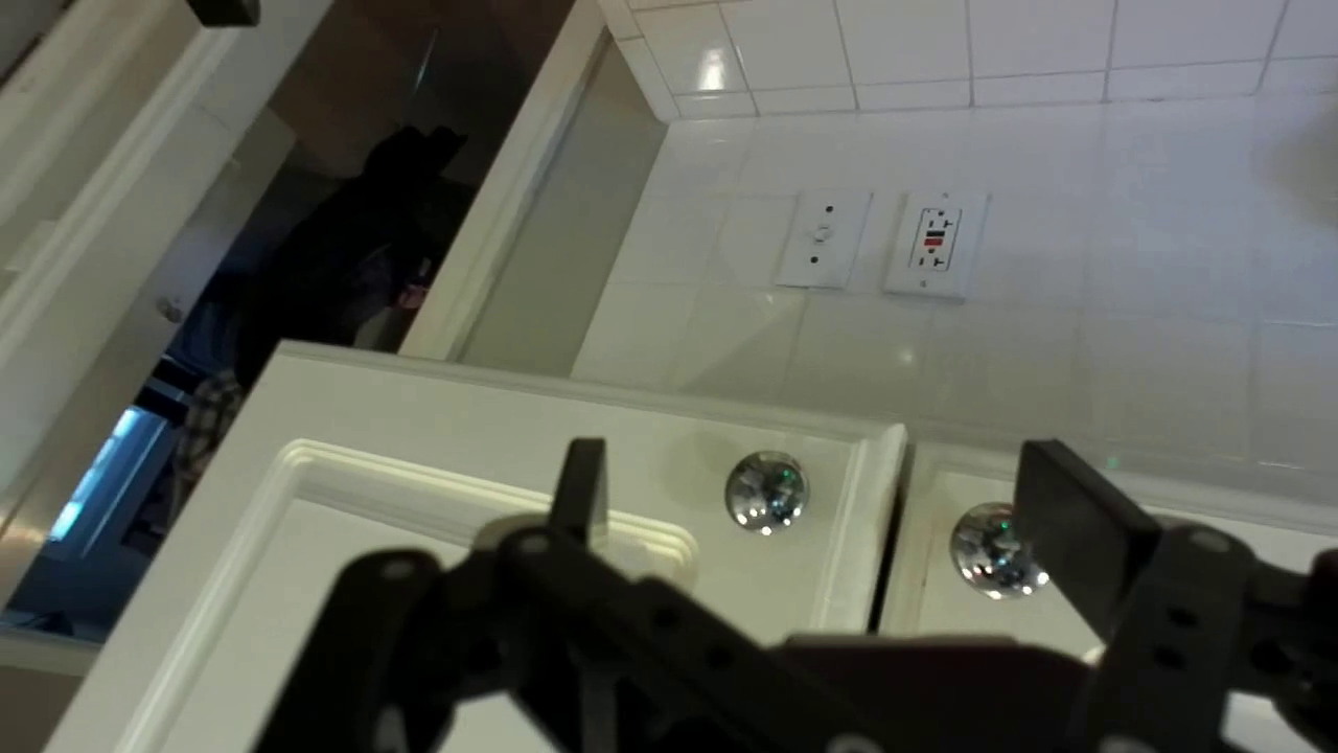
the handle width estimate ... 1.2 in
